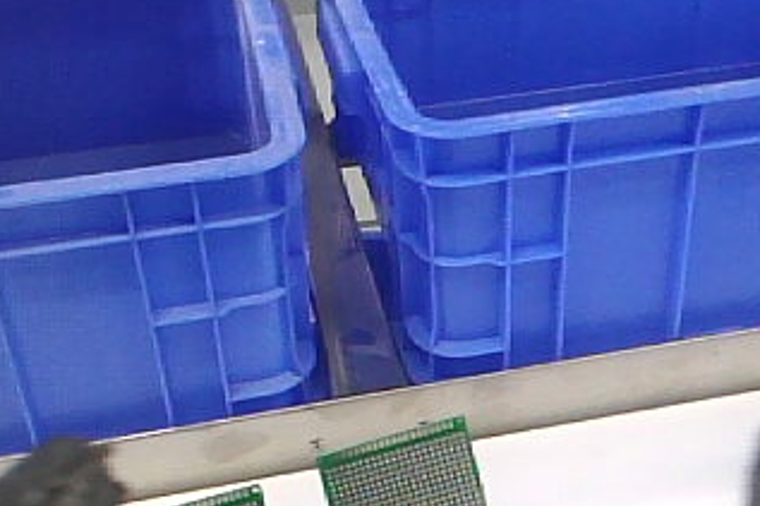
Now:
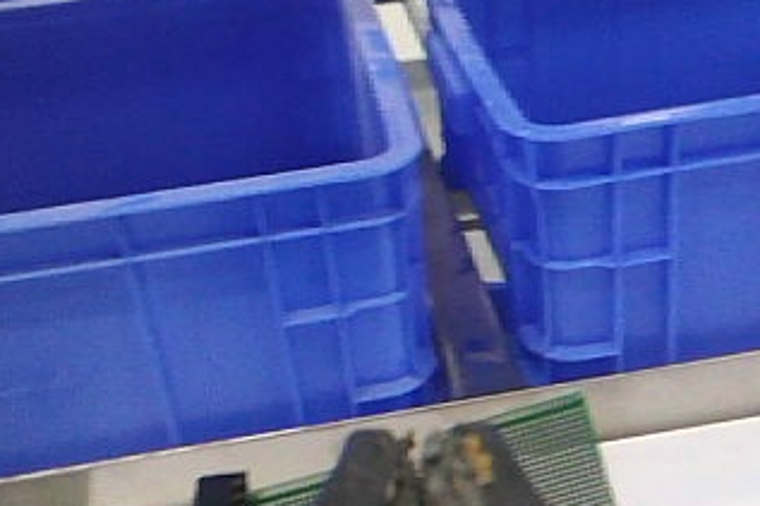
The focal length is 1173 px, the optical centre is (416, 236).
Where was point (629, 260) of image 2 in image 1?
[518, 257]
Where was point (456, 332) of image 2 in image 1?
[340, 318]
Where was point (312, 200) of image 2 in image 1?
[185, 196]
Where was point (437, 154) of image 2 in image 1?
[328, 118]
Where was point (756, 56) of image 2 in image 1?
[658, 26]
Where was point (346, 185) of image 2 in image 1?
[222, 182]
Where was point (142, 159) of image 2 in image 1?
[12, 118]
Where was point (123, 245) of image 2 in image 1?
out of view
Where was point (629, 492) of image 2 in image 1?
[508, 498]
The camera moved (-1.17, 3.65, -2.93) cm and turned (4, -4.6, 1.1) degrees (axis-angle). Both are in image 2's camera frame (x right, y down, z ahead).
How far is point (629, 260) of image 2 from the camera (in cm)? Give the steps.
In image 1: (518, 257)
Lens distortion: small
Corrected for the turn = (518, 257) rotated by (-4, 4.6, -1.1) degrees = (616, 337)
Parallax in y = 337 - 260 = 77 px
Pixels from centre = 337 - 236 = 101 px
Depth = (focal length · move down - pixels from centre · move ahead) / parallax = (1173 · 3.65 - 101 · (-2.93)) / 77 = (4281.45 - (-295.93)) / 77 = 4577.38 / 77 = 59.4 cm
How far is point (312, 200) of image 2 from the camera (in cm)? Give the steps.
In image 1: (185, 196)
Lens distortion: small
Corrected for the turn = (185, 196) rotated by (-4, 4.6, -1.1) degrees = (282, 281)
Parallax in y = 281 - 200 = 81 px
Pixels from centre = 281 - 236 = 45 px
Depth = (focal length · move down - pixels from centre · move ahead) / parallax = (1173 · 3.65 - 45 · (-2.93)) / 81 = (4281.45 - (-131.85)) / 81 = 4413.3 / 81 = 54.5 cm
